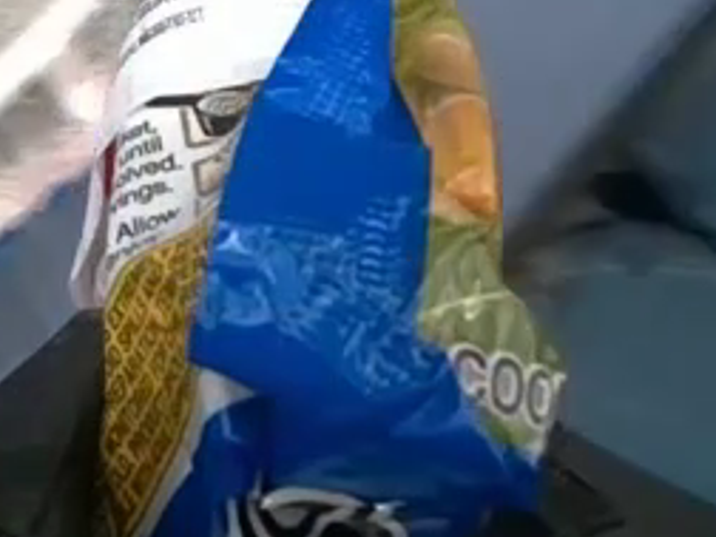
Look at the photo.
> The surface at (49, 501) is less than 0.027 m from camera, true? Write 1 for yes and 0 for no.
0
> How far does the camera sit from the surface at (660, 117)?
about 0.419 m
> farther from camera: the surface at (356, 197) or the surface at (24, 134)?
the surface at (24, 134)
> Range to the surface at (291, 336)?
about 0.066 m
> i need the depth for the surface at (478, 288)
about 0.073 m
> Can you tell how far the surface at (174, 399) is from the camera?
about 0.071 m
